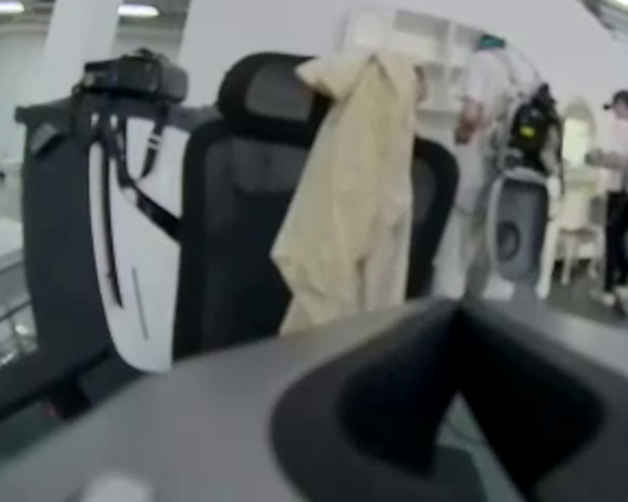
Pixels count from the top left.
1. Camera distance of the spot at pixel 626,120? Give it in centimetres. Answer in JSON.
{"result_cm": 126.9}
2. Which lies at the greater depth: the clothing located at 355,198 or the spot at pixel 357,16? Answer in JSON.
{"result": "spot at pixel 357,16"}
